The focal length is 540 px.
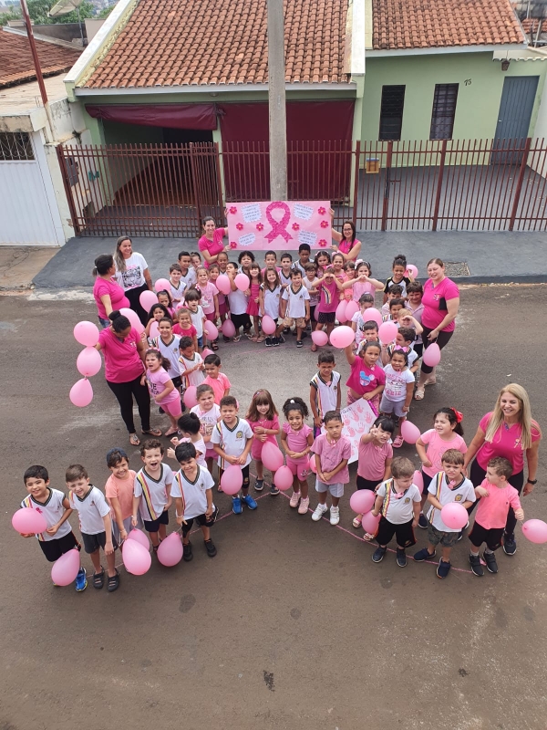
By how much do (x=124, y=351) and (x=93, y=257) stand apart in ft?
20.7

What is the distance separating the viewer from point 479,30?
46.4 feet

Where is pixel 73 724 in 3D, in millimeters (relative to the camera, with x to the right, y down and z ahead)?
(-1249, 2239, 3393)

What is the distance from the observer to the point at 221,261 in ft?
25.0

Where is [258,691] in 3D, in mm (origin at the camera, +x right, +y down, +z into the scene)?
(-97, 2111, 3521)

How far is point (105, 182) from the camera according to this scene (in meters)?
13.5

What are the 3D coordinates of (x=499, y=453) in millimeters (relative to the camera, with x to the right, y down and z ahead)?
(1702, 671, 4102)

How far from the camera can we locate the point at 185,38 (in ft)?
44.4

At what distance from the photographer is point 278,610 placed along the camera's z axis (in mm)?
4039

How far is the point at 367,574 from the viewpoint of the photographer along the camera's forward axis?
4.31m

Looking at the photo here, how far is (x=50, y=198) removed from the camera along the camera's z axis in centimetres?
1143

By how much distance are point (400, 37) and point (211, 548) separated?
48.2ft

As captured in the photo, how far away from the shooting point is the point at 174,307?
695cm

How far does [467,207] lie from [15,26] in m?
22.7

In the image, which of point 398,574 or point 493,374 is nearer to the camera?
point 398,574

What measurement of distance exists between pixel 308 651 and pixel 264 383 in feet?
11.8

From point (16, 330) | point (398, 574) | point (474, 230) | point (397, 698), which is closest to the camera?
point (397, 698)

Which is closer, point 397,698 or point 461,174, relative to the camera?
point 397,698

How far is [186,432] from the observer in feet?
14.9

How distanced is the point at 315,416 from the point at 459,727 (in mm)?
2625

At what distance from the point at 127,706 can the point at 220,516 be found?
1.74 meters

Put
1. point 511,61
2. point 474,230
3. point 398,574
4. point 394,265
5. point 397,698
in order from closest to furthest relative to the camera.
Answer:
point 397,698 < point 398,574 < point 394,265 < point 474,230 < point 511,61

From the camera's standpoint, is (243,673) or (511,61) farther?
(511,61)
